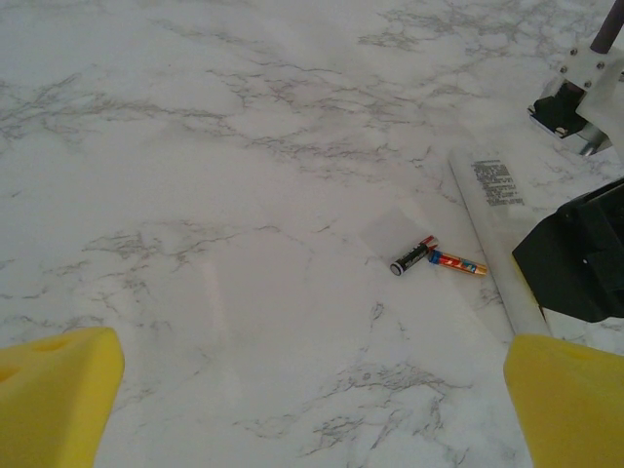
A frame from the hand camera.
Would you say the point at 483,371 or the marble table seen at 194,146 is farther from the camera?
The marble table seen at 194,146.
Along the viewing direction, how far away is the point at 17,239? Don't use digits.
Twenty-five centimetres.
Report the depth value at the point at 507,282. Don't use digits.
Twenty-seven centimetres.
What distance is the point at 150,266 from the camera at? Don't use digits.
Twenty-six centimetres.
